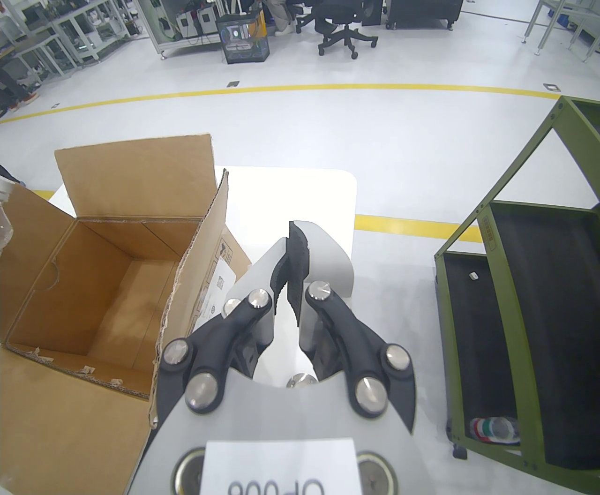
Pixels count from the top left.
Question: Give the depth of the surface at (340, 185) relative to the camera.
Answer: 0.552 metres.

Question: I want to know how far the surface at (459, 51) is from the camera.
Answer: 2.072 metres.

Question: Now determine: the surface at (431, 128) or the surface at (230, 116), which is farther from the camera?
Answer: The surface at (230, 116).

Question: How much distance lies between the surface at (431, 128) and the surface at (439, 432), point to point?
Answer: 1.740 metres.

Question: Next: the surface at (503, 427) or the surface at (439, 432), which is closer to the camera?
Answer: The surface at (503, 427).

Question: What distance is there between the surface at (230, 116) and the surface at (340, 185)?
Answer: 1.764 metres.

